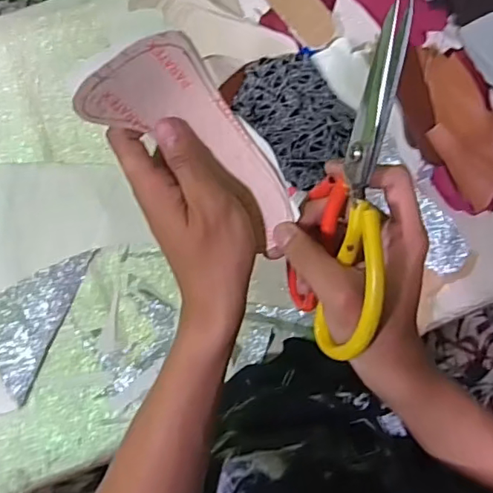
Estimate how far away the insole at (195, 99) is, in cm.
33.1
